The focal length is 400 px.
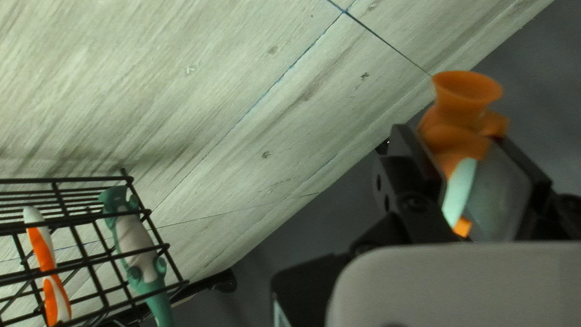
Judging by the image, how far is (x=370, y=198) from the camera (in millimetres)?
813

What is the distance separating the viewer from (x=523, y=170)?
122 mm

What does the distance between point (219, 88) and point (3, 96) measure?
133mm

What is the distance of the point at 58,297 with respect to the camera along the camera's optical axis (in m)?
0.232

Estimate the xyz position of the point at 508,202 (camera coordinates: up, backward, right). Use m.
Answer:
(-0.012, -0.124, 0.066)

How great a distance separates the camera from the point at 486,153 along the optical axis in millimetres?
137

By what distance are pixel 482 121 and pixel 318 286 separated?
0.279 feet

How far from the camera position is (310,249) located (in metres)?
0.880

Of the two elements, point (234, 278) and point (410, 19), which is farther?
point (234, 278)

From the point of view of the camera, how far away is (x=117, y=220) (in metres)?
0.280

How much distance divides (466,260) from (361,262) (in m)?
0.020

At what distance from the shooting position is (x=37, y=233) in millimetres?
233

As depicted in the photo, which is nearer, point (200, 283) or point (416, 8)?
point (416, 8)

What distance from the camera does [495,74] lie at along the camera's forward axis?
2.289 feet

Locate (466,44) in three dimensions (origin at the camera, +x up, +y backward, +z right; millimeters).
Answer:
(159, -541, 235)

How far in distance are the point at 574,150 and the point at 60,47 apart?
0.744 metres

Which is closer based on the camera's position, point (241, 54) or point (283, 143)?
point (241, 54)

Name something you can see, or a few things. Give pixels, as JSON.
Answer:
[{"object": "orange-and-white toothbrush", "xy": [52, 300]}]
